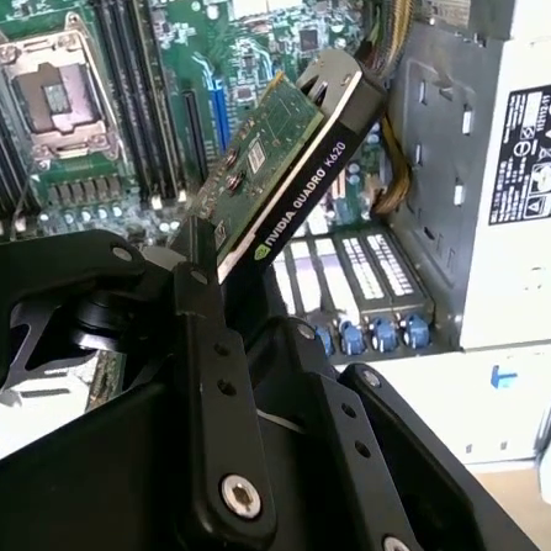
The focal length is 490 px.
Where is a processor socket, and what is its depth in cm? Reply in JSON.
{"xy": [54, 90], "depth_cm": 34.8}
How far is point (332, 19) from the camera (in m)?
0.32
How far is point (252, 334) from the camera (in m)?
0.13
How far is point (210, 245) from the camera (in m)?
0.14
